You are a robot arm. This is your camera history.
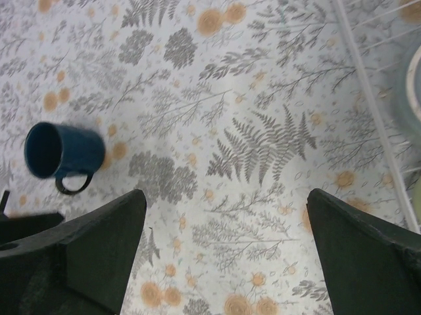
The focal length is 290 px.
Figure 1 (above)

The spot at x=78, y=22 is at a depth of 54.4cm.
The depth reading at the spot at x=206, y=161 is 41.4cm.
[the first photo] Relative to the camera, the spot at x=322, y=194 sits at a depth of 12.8cm.
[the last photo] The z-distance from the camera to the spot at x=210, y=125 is 41.3cm.
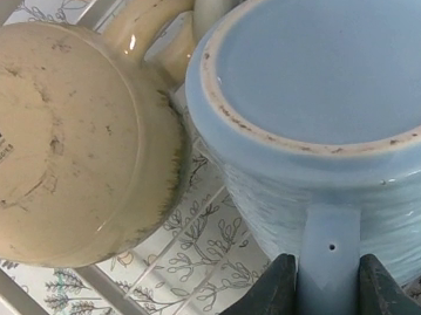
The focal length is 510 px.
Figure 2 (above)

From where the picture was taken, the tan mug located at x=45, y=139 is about 19.3cm away.
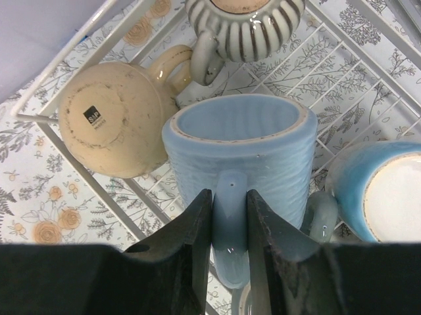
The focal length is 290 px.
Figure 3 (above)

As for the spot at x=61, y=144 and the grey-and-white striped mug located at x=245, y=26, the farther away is the spot at x=61, y=144.
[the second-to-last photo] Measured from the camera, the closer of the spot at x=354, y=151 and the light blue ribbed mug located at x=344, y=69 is the spot at x=354, y=151.
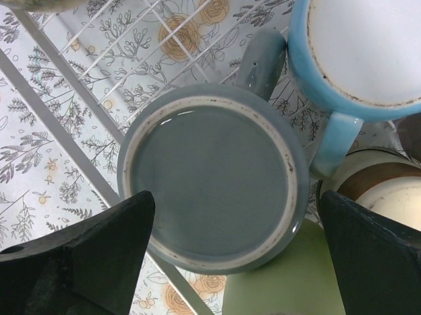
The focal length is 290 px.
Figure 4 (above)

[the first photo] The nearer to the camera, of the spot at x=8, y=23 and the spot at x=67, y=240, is the spot at x=67, y=240.
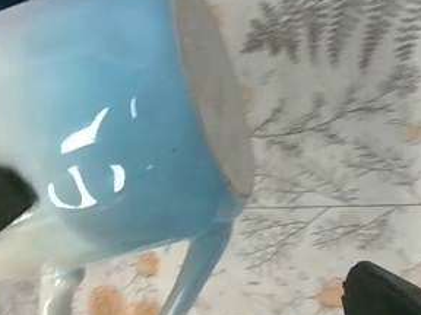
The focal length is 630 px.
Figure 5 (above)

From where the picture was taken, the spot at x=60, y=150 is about 16.5cm away.
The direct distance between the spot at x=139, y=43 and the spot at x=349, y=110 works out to 22.2cm.
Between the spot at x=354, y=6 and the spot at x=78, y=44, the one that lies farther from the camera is the spot at x=354, y=6.
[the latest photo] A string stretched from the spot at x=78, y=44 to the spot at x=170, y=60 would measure 2.5cm.
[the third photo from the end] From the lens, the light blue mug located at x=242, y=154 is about 14.3cm away.
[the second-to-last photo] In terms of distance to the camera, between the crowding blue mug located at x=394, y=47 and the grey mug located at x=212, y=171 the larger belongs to the grey mug.
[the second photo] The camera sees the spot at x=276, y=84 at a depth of 15.9cm.
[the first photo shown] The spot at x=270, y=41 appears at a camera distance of 37.7cm.
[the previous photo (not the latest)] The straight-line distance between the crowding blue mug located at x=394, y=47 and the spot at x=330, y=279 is 11.5cm.
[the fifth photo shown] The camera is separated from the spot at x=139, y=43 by 16.4cm.
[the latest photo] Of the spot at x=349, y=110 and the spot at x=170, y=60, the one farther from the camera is the spot at x=349, y=110.
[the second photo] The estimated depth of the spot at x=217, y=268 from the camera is 31.0cm.
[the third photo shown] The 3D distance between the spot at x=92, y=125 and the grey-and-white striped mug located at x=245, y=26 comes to 13.8cm.
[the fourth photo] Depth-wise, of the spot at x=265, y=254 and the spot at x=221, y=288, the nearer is the spot at x=265, y=254.
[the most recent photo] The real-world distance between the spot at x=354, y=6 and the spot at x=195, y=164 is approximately 23.2cm.
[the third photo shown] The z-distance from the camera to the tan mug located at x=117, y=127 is 21.8cm.
